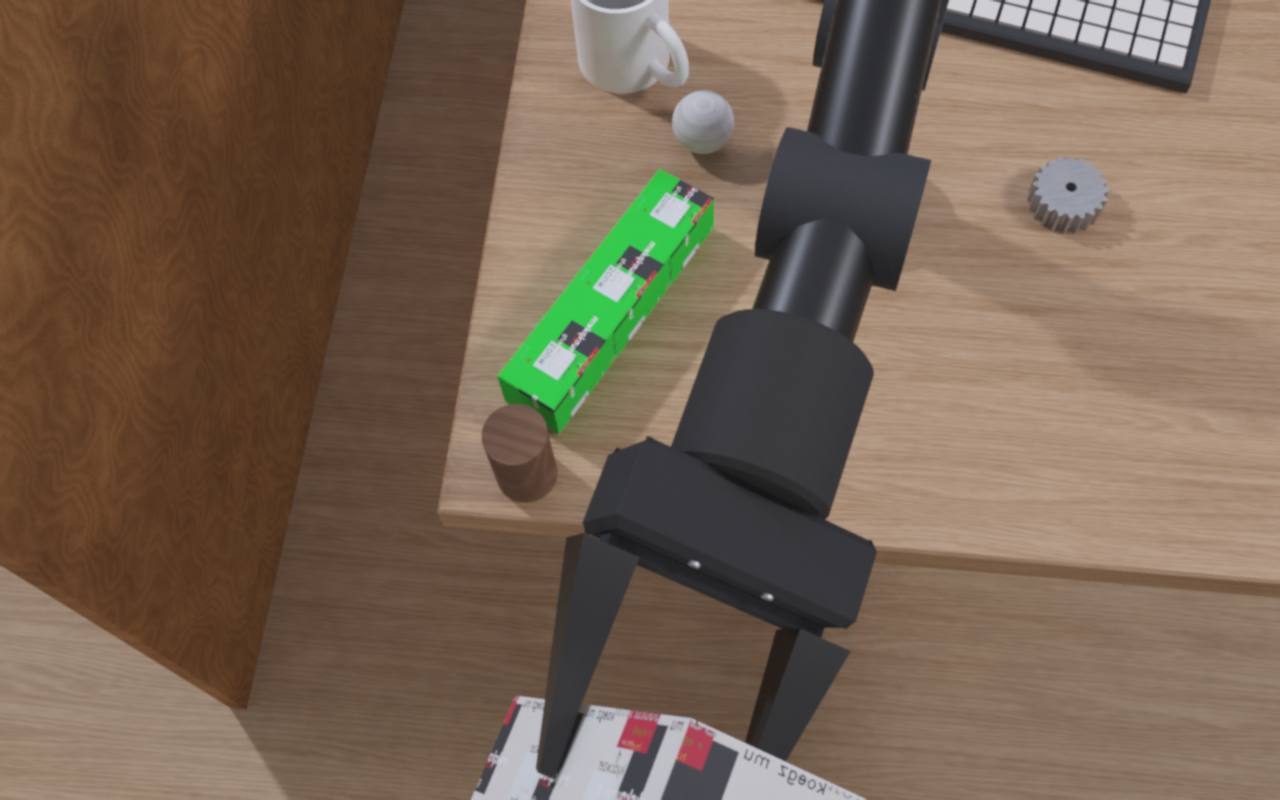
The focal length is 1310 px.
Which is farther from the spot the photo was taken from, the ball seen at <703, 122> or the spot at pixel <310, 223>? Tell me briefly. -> Farther: the spot at pixel <310, 223>
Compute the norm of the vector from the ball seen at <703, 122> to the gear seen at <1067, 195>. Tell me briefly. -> About 248 millimetres, straight-line.
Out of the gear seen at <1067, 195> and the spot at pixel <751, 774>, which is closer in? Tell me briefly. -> The spot at pixel <751, 774>, it seems.
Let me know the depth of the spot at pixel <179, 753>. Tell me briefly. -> 1491 millimetres, roughly.
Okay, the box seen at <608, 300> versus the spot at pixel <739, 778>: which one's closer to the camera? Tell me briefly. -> The spot at pixel <739, 778>, I think.
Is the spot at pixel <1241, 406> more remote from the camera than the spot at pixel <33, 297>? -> No.
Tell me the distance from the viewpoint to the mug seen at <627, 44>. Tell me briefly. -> Approximately 896 millimetres.
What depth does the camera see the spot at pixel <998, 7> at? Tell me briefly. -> 942 millimetres, roughly.
